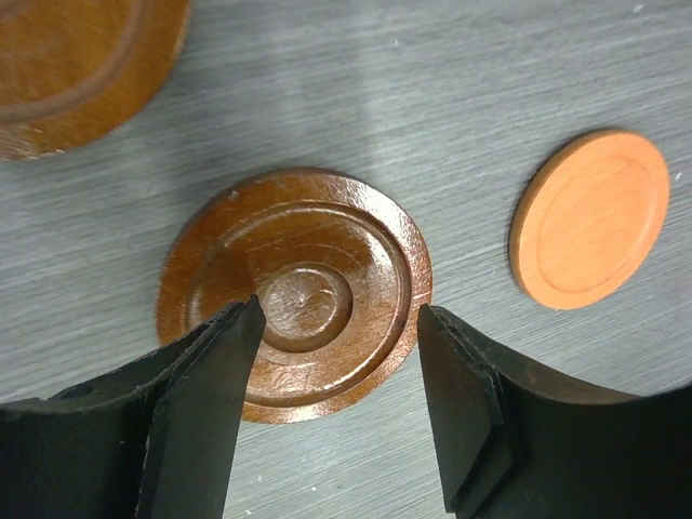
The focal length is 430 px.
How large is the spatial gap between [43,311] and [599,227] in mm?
238

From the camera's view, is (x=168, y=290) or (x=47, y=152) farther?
(x=168, y=290)

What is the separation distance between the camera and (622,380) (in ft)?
0.893

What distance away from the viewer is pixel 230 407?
0.118 meters

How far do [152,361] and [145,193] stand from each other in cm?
7.2

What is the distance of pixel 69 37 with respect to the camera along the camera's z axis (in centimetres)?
11.2

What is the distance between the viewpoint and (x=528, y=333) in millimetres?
226

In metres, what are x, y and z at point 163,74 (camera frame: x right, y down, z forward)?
(-0.052, -0.054, 0.120)

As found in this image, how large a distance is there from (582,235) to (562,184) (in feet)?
0.107

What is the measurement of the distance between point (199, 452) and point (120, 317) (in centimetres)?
8.3

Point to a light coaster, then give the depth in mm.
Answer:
[589, 216], 200 mm

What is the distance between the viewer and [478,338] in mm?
105

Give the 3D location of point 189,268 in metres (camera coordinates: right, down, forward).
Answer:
(-0.054, 0.002, 0.145)

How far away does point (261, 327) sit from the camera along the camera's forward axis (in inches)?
6.24

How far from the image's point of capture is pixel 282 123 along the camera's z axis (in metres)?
0.146

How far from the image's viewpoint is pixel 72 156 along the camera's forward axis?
0.426 ft

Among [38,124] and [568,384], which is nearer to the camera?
[568,384]

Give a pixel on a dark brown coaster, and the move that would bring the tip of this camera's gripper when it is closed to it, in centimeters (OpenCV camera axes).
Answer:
(294, 293), offset (-1.7, -0.6, 1.6)

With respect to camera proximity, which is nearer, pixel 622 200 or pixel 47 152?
pixel 47 152
